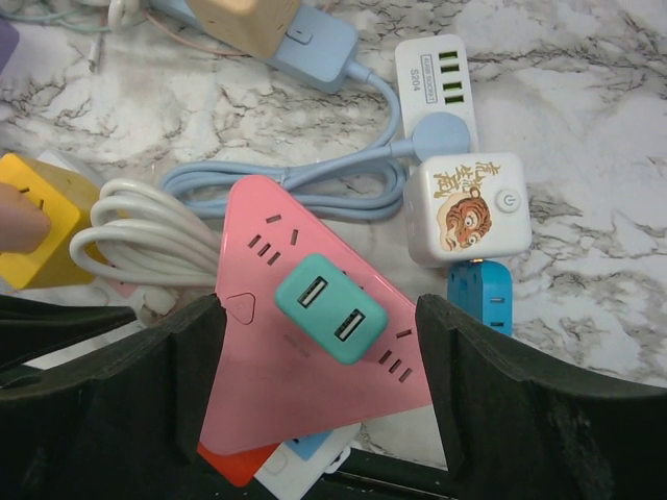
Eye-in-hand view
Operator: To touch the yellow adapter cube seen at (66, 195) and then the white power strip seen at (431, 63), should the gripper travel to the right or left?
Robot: right
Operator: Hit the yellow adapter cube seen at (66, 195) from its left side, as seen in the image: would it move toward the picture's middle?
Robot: yes
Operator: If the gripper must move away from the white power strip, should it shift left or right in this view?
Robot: left
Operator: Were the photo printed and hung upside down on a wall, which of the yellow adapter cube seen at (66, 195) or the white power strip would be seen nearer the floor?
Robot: the white power strip
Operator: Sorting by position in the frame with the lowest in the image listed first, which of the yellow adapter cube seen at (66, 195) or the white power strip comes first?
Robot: the yellow adapter cube
